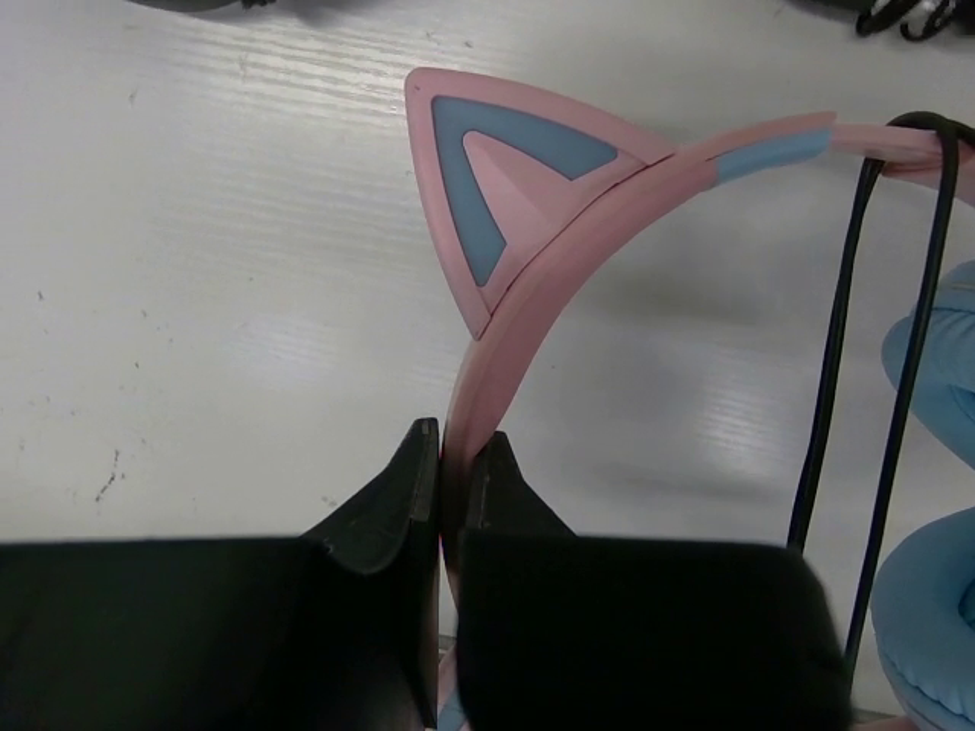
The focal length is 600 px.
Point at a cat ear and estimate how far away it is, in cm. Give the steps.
Pixel: (512, 159)
Endpoints: (413, 72), (562, 229)
Span in pixels = √((562 − 413)² + (229 − 72)²) = 216 px
Real span ≈ 4.1 cm
Depth = focal length × real span ÷ span in pixels = 600 × 4.1 ÷ 216 = 11.4 cm
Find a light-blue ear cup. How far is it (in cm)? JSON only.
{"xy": [925, 582], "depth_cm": 16.3}
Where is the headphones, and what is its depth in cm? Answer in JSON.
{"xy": [537, 183], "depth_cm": 11.7}
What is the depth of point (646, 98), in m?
0.24
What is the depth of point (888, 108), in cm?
23.5
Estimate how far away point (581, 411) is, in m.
0.30
